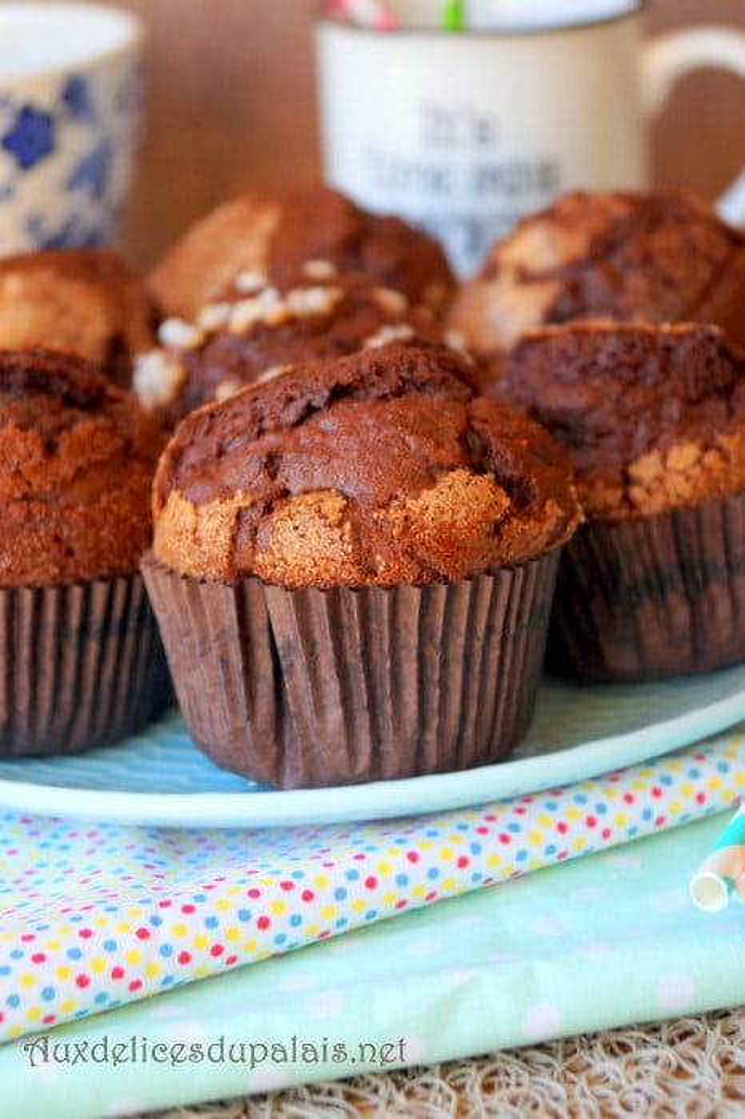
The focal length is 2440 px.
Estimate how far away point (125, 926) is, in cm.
37.9
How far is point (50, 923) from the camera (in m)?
0.380
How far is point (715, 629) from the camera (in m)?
0.452
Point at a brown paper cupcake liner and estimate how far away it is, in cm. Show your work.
Position in the image: (354, 672)
Endpoints: (171, 672), (539, 669)
Span in the image = sqrt((539 - 171)^2 + (672 - 669)^2) = 368 px
Physical span: about 6.2 cm
Depth = focal length * physical span / span in the image = 2440 * 6.2 / 368 = 41.1 cm
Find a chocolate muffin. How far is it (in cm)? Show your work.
Position in the image: (358, 571)
Endpoints: (275, 782), (445, 347)
Span in the image = sqrt((445 - 275)^2 + (782 - 347)^2) = 467 px
Physical span: about 7.8 cm
Depth = focal length * physical span / span in the image = 2440 * 7.8 / 467 = 40.8 cm
